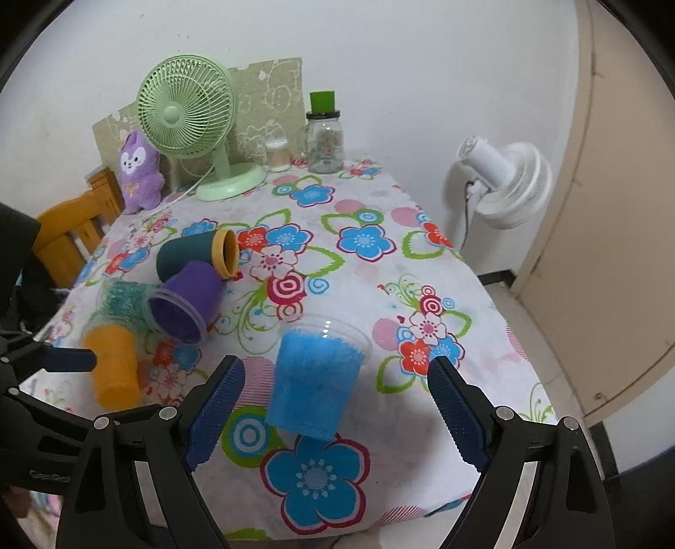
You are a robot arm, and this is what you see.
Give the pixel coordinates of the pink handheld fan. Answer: I can't spot any pink handheld fan.
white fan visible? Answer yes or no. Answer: Yes
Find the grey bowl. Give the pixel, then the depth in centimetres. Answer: I can't tell, because I don't see any grey bowl.
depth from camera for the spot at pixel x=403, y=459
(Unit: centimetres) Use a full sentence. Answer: From the look of it, the spot at pixel x=403, y=459 is 17 cm from the camera.
